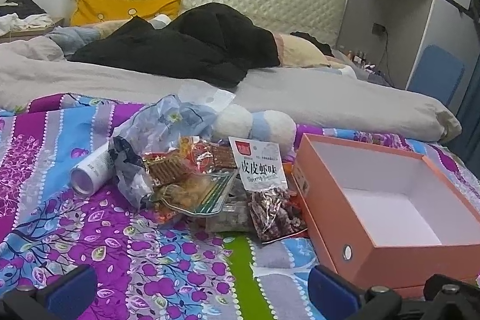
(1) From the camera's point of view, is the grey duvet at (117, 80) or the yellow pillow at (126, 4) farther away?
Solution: Probably the yellow pillow.
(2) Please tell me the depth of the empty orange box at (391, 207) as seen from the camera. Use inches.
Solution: Roughly 25.2 in from the viewpoint.
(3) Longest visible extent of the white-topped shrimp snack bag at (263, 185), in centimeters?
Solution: 18.2 cm or so.
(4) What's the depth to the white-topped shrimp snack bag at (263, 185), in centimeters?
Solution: I'd say 54.6 cm.
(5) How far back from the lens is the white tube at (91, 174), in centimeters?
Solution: About 51.6 cm.
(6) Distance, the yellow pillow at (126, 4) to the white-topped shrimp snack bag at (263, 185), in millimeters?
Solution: About 1571 mm apart.
